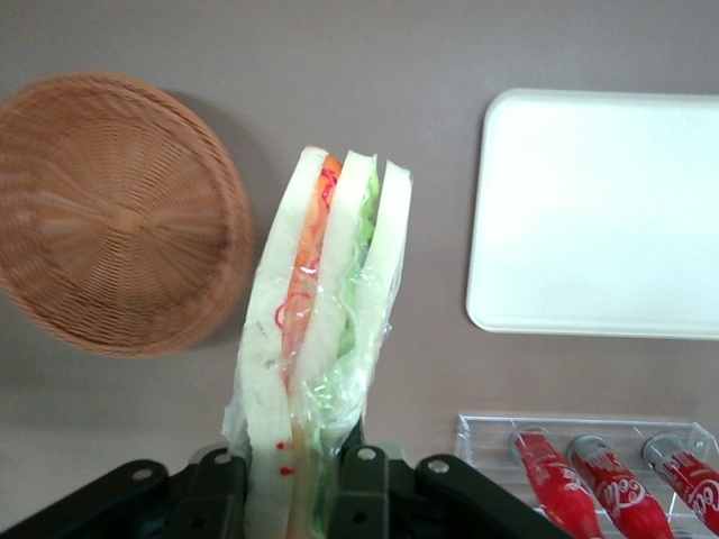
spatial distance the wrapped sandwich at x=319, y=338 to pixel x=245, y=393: 26mm
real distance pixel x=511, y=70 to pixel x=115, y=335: 520mm
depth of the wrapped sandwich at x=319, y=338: 129mm
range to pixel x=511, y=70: 452mm
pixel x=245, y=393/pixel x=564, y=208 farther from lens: pixel x=564, y=208
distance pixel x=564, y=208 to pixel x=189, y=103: 425mm
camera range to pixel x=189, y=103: 463mm
